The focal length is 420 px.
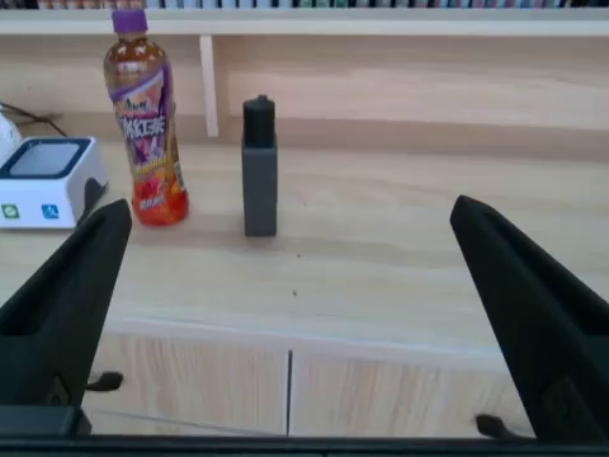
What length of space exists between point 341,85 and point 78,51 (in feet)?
1.570

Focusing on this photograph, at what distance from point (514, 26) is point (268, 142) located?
15.90 inches

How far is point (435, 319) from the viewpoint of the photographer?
1.212 ft

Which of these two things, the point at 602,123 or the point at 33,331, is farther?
the point at 602,123

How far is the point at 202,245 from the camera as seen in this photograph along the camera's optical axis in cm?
43.6

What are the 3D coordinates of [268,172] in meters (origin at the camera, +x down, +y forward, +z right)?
(-0.055, 0.399, -0.036)

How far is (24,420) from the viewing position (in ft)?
0.178

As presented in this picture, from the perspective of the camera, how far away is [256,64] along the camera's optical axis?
27.80 inches

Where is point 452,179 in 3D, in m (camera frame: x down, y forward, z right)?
(-0.066, 0.577, 0.196)

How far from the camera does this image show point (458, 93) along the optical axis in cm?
72.0

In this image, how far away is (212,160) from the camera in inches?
23.72

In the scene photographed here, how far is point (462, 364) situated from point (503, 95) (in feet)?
1.759

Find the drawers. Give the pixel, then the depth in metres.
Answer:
[202,380], 0.386 metres

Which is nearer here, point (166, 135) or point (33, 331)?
point (33, 331)

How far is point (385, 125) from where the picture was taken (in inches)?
28.80

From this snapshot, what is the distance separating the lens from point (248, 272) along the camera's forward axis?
406mm

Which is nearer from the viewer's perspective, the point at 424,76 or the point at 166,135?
the point at 166,135

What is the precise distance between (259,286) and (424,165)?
33.8 centimetres
